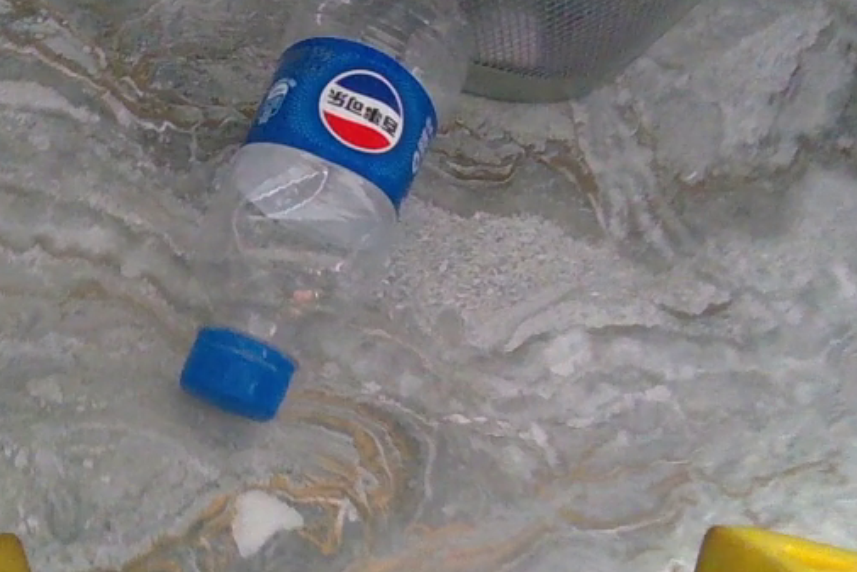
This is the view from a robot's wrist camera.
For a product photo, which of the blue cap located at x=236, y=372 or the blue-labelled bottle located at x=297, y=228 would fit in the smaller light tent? the blue cap
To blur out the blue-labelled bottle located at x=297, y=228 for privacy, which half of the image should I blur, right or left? left
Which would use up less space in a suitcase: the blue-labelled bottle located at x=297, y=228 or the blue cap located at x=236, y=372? the blue cap
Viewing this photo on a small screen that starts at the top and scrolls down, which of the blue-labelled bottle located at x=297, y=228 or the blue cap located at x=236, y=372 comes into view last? the blue cap
